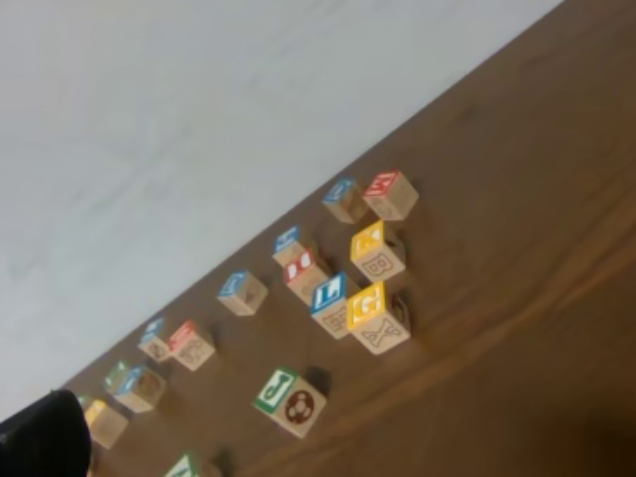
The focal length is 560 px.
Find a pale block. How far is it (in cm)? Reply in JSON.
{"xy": [378, 321], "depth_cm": 35.6}
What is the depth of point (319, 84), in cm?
58.1
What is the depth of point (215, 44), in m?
0.550
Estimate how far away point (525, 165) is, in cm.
41.6
